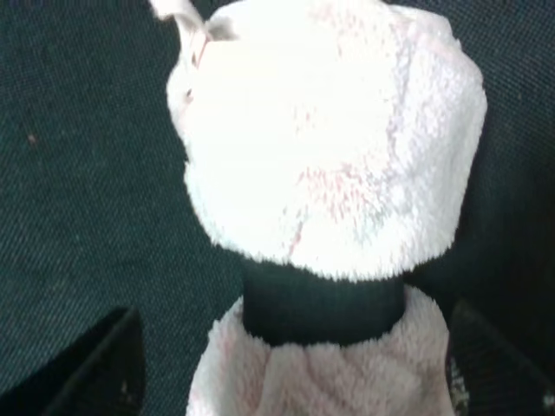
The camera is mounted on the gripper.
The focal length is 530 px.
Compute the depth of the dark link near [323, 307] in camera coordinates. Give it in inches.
6.0
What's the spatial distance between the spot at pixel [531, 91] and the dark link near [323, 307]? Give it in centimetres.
11.9
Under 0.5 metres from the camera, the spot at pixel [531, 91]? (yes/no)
Yes.
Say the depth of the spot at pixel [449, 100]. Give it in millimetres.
139
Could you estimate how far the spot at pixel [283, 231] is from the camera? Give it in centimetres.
14.3
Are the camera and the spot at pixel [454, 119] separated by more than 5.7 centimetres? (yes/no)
Yes.
